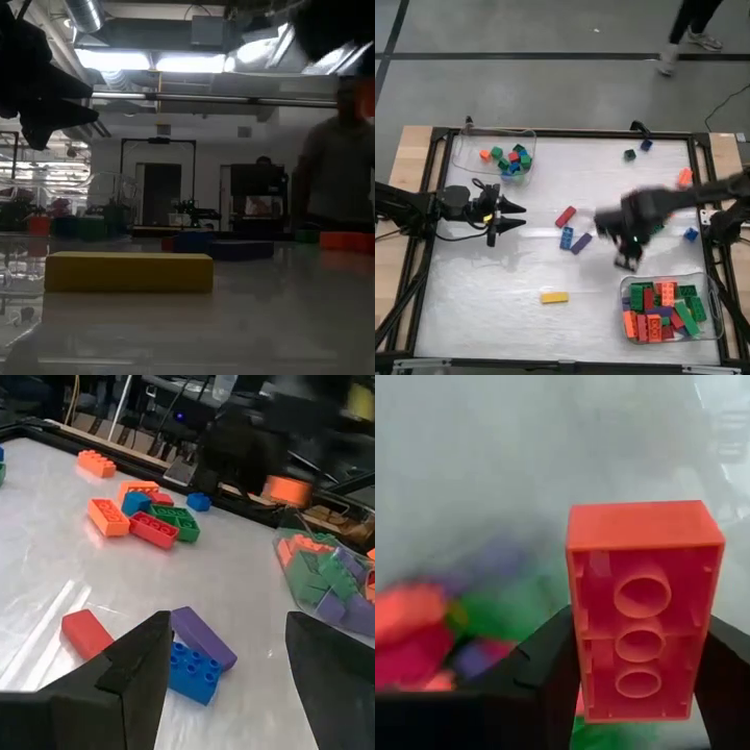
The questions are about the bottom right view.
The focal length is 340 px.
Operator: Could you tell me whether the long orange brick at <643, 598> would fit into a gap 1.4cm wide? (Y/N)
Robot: N
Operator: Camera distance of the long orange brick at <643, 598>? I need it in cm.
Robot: 7.7
